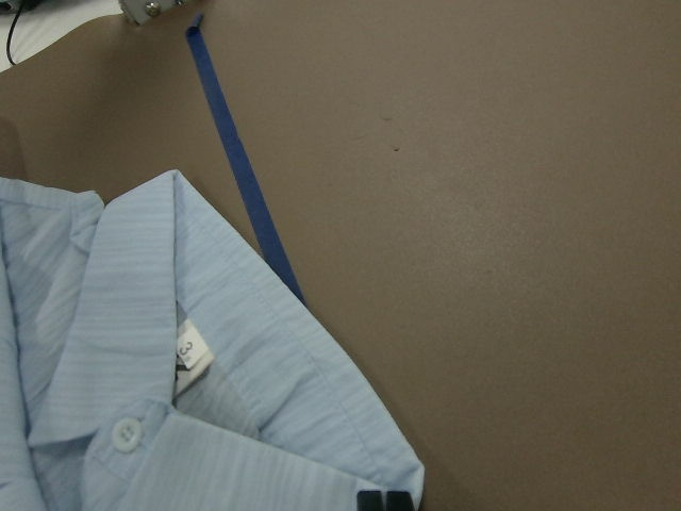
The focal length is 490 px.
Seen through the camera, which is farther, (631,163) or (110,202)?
(110,202)

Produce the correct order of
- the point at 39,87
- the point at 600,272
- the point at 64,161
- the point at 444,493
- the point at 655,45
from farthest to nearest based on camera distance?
the point at 39,87 → the point at 64,161 → the point at 655,45 → the point at 600,272 → the point at 444,493

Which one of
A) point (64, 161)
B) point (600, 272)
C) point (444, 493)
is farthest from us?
point (64, 161)

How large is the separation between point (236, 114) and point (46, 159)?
0.12 meters

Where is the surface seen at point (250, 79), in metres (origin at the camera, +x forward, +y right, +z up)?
(0.283, -0.053, 0.101)

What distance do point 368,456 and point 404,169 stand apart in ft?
0.41

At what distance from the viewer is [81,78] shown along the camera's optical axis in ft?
1.04

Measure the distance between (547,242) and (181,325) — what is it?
156mm

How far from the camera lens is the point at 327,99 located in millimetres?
263

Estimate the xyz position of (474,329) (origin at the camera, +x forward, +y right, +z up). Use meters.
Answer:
(0.187, 0.050, -0.029)

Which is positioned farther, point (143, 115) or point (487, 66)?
point (143, 115)

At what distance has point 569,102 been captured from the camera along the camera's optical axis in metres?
0.23

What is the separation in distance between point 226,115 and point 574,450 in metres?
0.23

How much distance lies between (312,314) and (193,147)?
124 mm

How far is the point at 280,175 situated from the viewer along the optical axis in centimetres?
24.4

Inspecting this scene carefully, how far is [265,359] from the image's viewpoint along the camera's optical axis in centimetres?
19.4

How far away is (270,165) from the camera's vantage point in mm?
249

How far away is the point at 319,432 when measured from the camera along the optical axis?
176 mm

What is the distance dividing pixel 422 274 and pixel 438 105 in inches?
3.68

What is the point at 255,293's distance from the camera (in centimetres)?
20.9

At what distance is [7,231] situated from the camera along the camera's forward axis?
0.26m

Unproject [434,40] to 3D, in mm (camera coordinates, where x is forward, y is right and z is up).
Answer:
(268, 51, 116)

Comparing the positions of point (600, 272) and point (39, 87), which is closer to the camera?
point (600, 272)
